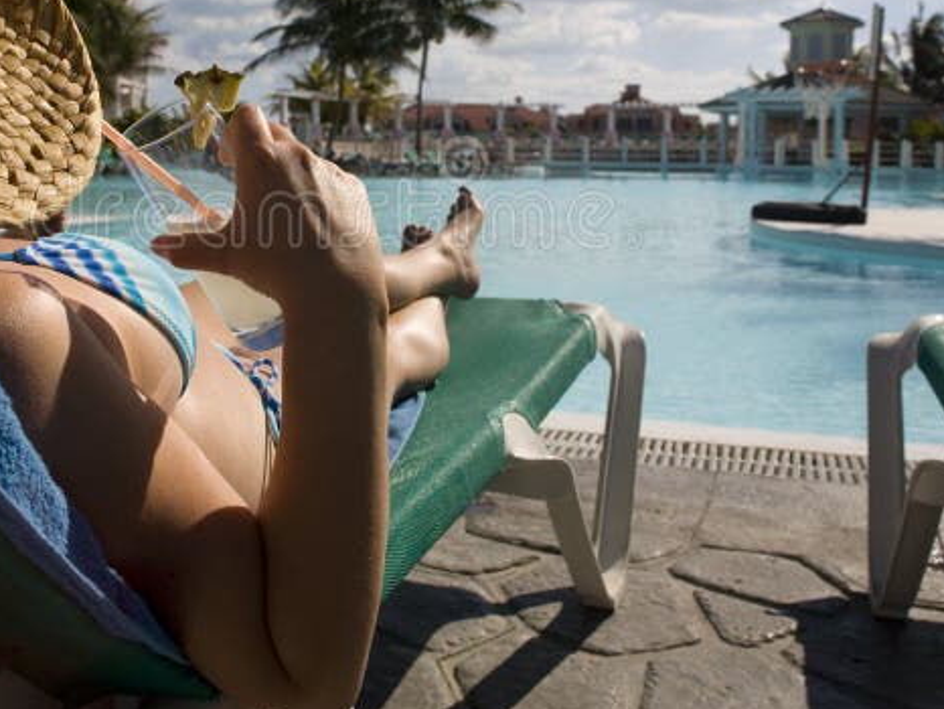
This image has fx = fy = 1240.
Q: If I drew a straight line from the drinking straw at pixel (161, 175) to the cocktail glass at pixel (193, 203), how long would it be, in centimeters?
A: 3.3
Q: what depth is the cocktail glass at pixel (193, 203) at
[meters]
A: 0.686
